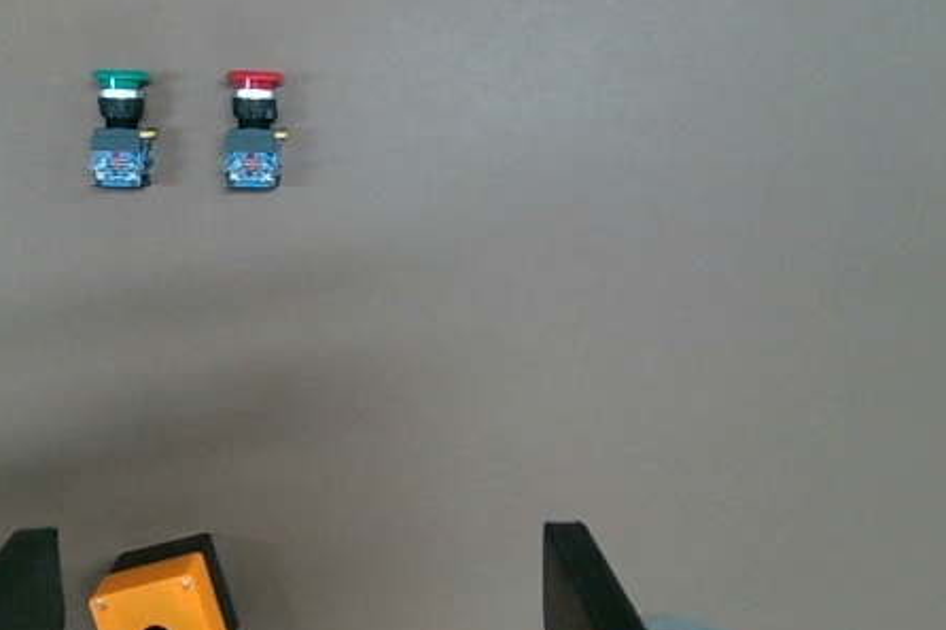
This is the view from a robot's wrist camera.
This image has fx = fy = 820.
How far to the side of the end effector does the orange box at pixel (164, 620) lie? A rough figure will do.
Estimate: 11 centimetres to the left.
What forward advance puts the fingertips level with the orange box at pixel (164, 620)? A rough figure will do.
About 35 centimetres along the axis.
